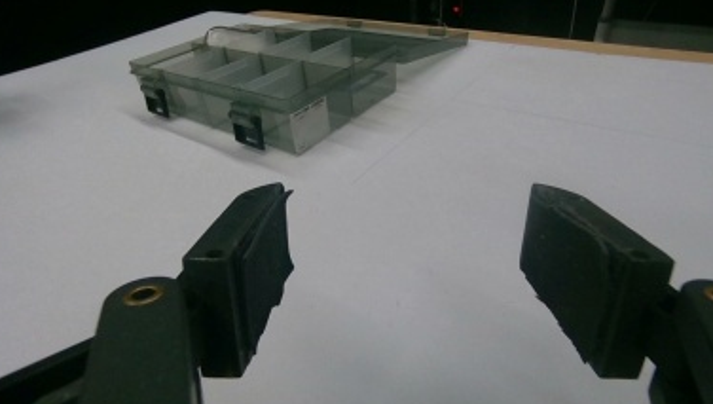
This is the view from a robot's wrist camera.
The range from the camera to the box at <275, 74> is 30.3 cm.
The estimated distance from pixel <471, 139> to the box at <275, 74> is 14.8 cm.
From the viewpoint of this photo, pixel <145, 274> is 20.7 cm away.
